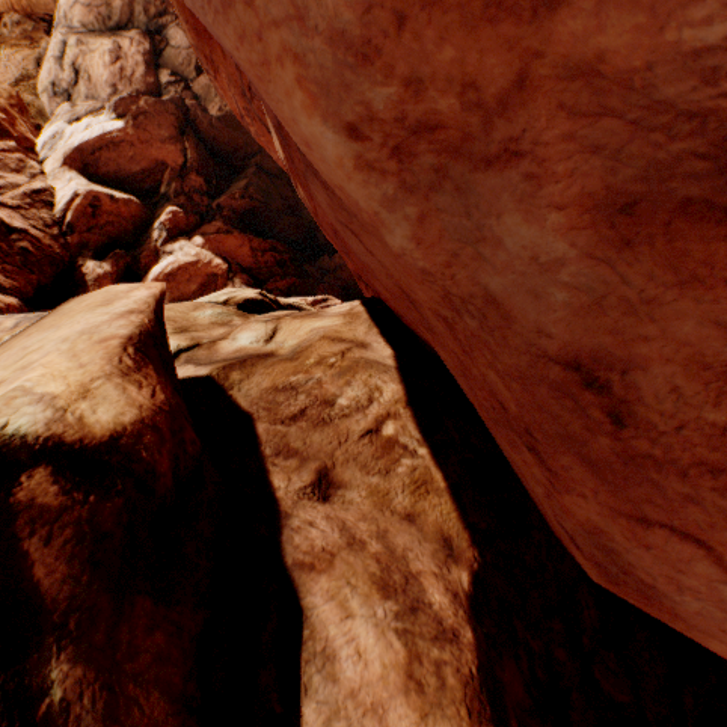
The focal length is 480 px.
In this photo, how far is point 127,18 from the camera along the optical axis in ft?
87.3

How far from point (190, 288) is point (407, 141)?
1828cm

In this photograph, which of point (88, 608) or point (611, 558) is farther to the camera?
point (611, 558)

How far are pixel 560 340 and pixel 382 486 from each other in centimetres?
346

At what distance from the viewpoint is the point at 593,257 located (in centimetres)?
306

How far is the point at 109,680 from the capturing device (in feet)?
10.9

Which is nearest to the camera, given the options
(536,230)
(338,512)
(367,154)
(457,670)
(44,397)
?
(536,230)

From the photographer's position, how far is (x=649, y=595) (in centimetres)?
421

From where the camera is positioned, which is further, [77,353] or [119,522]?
[77,353]

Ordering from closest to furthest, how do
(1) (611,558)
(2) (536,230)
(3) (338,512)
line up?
(2) (536,230)
(1) (611,558)
(3) (338,512)

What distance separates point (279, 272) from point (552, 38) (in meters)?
19.7

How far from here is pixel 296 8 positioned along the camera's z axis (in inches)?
106

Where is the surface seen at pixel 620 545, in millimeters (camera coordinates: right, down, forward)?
(1953, 1368, 4048)

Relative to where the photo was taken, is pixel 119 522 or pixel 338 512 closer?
pixel 119 522

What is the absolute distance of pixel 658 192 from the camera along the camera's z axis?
2670 mm

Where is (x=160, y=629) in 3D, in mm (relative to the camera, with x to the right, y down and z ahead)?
(-1537, 1973, 3718)

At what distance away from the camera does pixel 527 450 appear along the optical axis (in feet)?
14.4

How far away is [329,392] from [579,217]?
4479 millimetres

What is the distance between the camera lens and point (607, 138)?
2546 millimetres

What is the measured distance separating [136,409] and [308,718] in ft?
9.82

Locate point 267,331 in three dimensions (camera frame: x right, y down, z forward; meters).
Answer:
(-1.68, -0.59, 8.20)

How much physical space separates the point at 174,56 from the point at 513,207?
33882 mm

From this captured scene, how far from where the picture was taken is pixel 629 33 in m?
2.05
